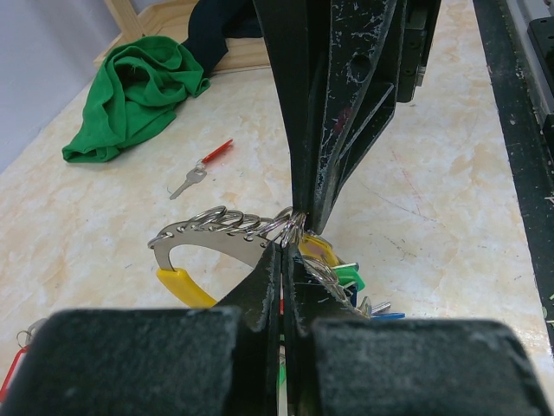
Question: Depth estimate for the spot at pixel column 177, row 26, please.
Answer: 28.1 inches

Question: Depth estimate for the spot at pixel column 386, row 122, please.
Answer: 7.0 inches

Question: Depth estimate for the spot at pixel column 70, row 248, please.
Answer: 15.2 inches

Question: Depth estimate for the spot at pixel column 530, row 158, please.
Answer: 12.8 inches

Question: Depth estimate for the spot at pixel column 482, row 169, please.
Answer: 12.4 inches

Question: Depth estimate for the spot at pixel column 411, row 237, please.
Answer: 11.4 inches

